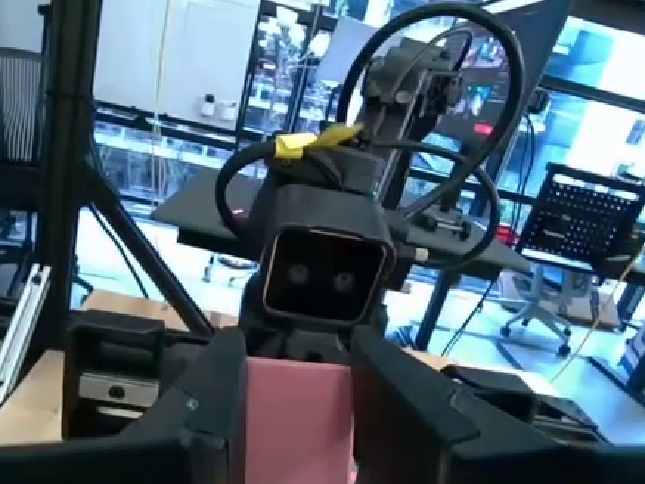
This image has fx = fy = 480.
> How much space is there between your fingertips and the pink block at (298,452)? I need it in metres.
0.023 metres.
